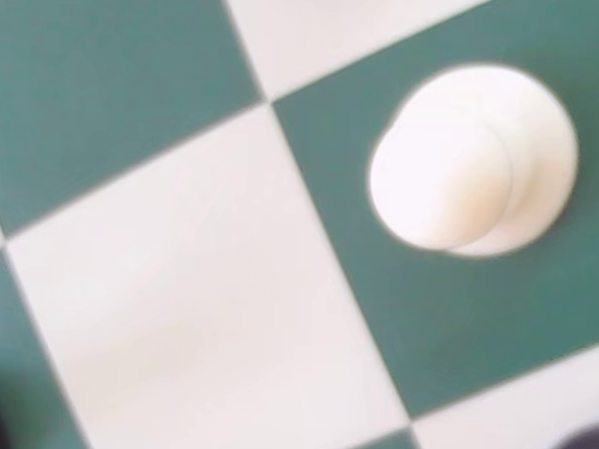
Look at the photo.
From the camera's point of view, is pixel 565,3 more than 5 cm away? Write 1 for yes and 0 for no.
1
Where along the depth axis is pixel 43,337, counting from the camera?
approximately 14 cm
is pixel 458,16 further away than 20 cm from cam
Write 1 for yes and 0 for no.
0
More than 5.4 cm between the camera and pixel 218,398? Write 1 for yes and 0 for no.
1
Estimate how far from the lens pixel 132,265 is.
approximately 13 cm
